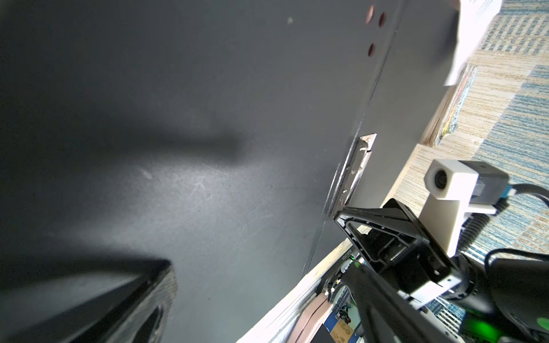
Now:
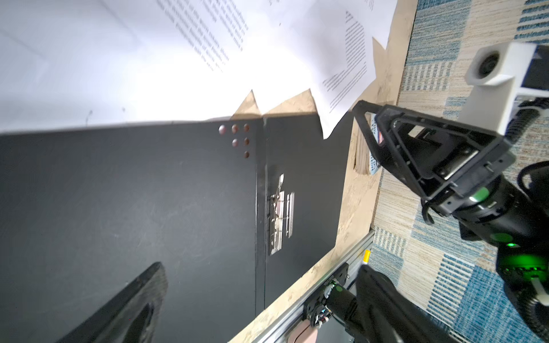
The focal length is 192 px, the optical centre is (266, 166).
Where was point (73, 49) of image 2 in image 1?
out of view
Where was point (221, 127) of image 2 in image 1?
out of view
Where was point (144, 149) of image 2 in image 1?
out of view
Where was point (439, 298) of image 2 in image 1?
hidden
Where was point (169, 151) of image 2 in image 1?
out of view
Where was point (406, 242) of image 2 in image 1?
hidden
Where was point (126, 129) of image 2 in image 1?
out of view
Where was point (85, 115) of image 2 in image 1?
out of view
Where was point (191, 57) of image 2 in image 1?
out of view
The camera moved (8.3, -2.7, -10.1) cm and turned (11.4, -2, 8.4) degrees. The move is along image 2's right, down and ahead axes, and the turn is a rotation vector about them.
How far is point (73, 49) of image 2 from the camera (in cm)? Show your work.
In image 1: out of view, so can't triangulate
Depth ≈ 11.9 cm
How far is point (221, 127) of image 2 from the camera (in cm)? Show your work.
In image 1: out of view, so can't triangulate
Depth ≈ 19.4 cm
